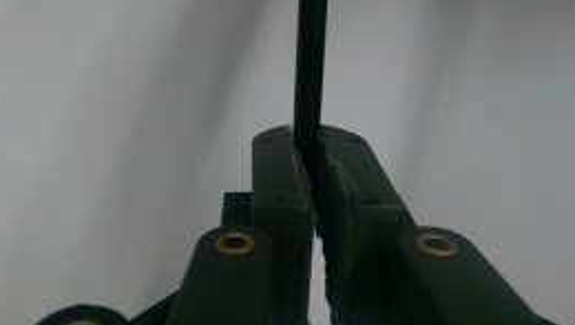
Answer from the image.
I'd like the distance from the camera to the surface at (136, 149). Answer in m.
0.190 m

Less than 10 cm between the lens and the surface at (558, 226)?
nope

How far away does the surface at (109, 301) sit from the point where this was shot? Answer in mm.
167 mm

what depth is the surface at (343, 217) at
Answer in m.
0.082 m

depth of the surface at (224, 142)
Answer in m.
0.191 m

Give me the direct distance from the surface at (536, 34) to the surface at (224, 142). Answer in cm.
14.3 cm

